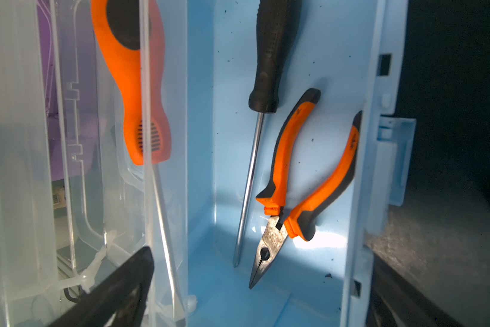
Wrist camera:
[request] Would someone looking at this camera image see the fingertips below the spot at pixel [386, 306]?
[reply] no
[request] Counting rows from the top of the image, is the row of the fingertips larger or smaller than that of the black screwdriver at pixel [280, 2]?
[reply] larger
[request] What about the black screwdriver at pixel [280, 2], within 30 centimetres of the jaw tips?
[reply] yes
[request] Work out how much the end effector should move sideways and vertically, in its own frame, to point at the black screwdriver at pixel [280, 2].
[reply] right by 2.3 centimetres, up by 10.9 centimetres
